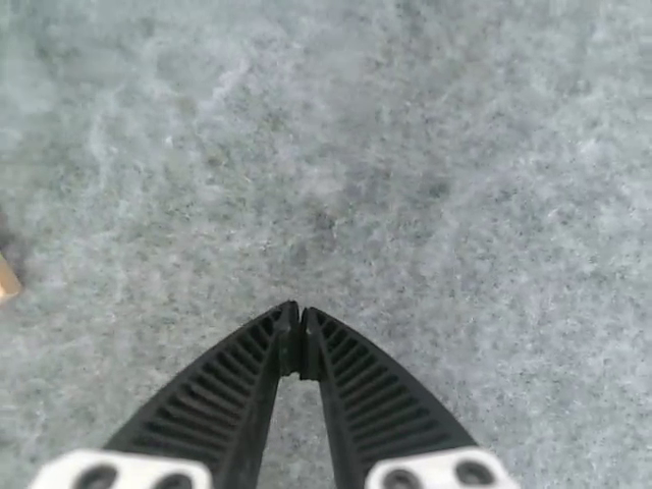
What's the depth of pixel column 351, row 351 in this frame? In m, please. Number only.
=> 0.108
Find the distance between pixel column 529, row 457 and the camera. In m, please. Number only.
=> 0.155
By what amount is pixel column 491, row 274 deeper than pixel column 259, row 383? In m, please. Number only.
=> 0.053
